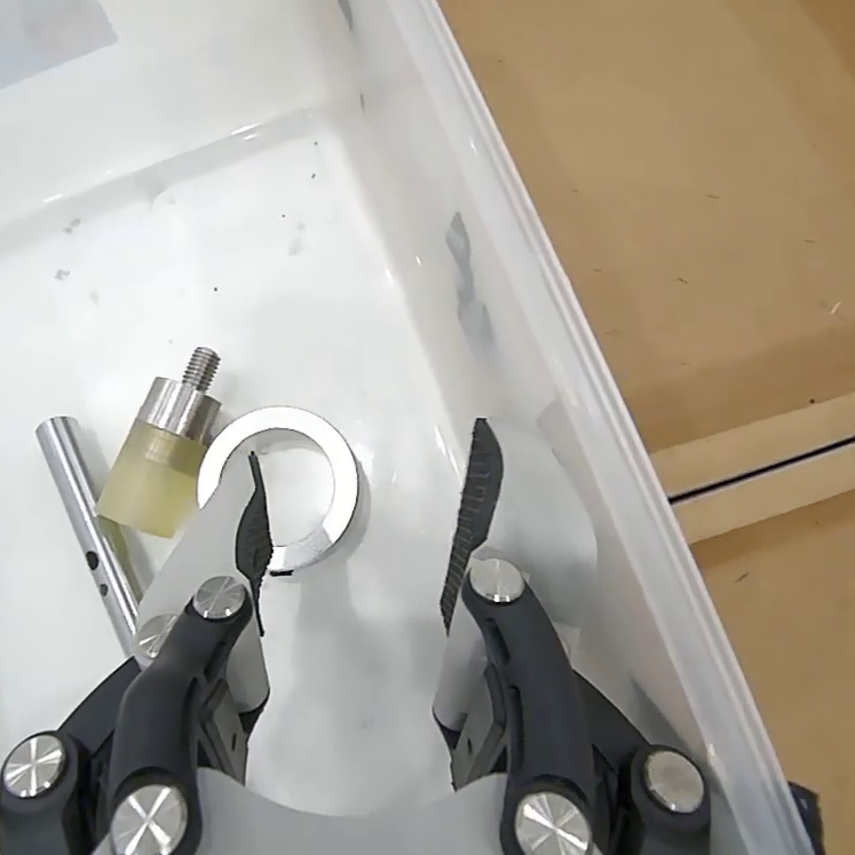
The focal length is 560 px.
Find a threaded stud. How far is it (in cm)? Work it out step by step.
Position in the image: (159, 448)
Endpoints: (137, 530), (198, 348)
Apparent size = √((198 − 137)² + (530 − 348)²) = 192 px
Physical size ≈ 6.0 cm
Distance from the camera = focal length × physical size ÷ apparent size = 560 × 6.0 ÷ 192 = 17.5 cm
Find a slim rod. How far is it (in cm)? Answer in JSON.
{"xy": [74, 496], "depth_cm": 18.3}
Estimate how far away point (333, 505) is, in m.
0.171
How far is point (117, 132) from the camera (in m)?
0.204
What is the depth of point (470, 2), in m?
0.209
